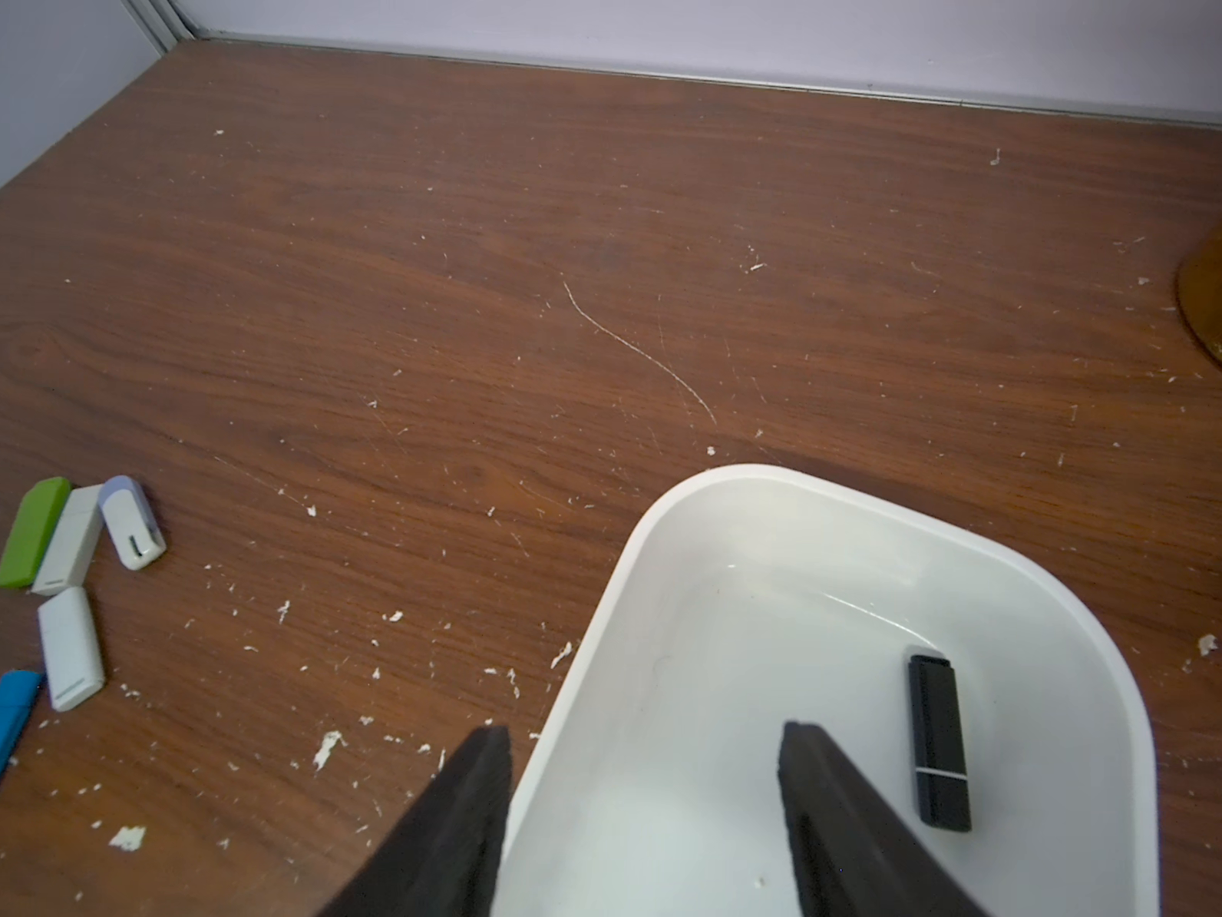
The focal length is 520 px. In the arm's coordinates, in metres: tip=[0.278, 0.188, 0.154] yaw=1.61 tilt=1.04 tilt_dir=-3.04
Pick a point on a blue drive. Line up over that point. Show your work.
Blue drive: pixel (13, 693)
Where the gripper would land: (661, 793)
Error right in the image ≈ -0.307 m
Error up in the image ≈ 0.037 m
Image right, in the arm's axes = (cos(yaw), sin(yaw)) = (cos(1.61), sin(1.61)) = (-0.039, 0.999)
Image up, in the arm's axes = (-sin(yaw), cos(yaw)) = (-0.999, -0.039)
Move = error right × image right + error up × image up = -0.307 × (-0.039, 0.999) + 0.037 × (-0.999, -0.039) = (-0.025, -0.308) m
Target = tip + move = (0.278, 0.188) + (-0.025, -0.308) = (0.253, -0.120) m
Length of the move = √((-0.025)² + (-0.308)²) = 0.309 m
Lined up before the move (within 0.02 m)? 0.309 ≥ 0.02, so no
